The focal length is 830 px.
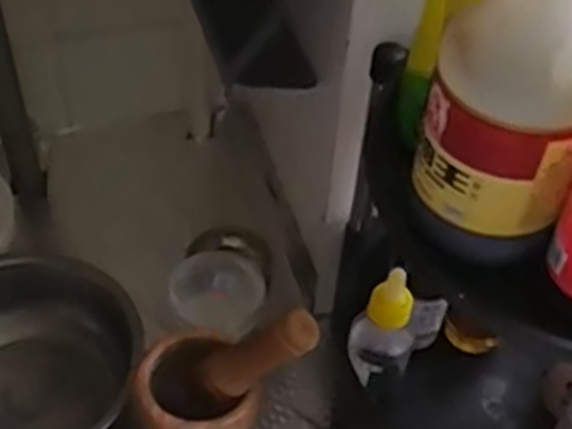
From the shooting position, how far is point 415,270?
0.690 metres

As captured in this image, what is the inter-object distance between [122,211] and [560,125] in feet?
2.216

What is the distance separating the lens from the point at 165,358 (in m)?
0.647

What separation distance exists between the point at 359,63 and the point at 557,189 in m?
0.215

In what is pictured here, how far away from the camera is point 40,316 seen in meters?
0.749

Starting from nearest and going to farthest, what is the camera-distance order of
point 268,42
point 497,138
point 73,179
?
1. point 497,138
2. point 268,42
3. point 73,179

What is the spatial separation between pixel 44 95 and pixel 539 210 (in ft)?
2.108

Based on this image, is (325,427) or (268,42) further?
(325,427)

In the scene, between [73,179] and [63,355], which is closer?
[63,355]

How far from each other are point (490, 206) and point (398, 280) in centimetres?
18.8

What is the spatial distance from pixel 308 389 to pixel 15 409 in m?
0.271

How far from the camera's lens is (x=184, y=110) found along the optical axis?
3.152ft

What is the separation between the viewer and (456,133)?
42.9 centimetres

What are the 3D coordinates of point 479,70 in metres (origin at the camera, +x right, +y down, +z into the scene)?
(0.090, -0.067, 0.408)

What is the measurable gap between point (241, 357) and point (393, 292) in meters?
0.123

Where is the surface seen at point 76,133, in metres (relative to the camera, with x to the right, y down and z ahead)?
(-0.248, -0.095, 0.972)

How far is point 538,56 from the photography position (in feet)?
1.276

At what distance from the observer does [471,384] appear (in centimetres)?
75.4

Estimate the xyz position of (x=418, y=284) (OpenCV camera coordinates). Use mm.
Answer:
(109, 59, 697)

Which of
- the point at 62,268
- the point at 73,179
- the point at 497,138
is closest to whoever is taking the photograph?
the point at 497,138

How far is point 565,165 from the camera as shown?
0.418 meters

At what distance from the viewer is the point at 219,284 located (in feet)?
2.356
